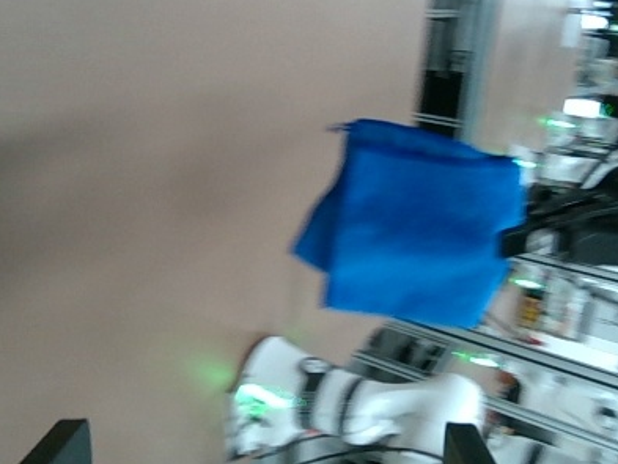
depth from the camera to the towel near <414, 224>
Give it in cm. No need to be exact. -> 47
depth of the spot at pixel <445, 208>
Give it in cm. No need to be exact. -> 47
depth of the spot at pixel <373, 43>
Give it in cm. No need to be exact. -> 124
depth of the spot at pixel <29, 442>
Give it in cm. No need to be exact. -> 69
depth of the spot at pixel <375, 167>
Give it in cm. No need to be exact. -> 47
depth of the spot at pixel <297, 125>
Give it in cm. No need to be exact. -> 105
